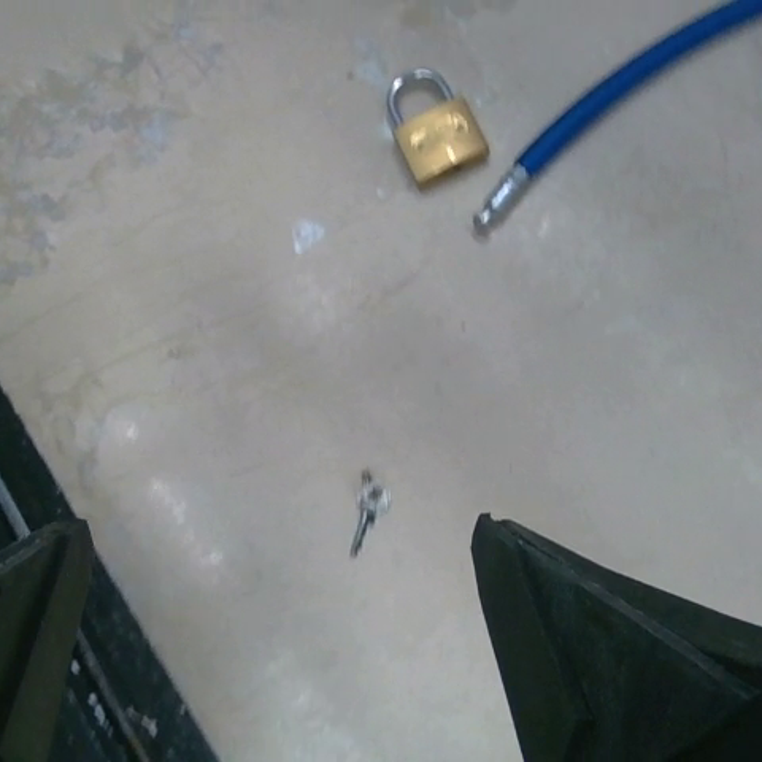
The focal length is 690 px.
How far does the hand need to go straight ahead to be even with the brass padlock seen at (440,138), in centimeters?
22.5 cm
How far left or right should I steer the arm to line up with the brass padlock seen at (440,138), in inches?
right 2.8 in
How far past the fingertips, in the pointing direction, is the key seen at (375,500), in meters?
0.097 m
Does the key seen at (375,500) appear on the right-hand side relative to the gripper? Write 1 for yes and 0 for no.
1
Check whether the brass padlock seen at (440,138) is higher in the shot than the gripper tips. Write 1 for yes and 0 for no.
1
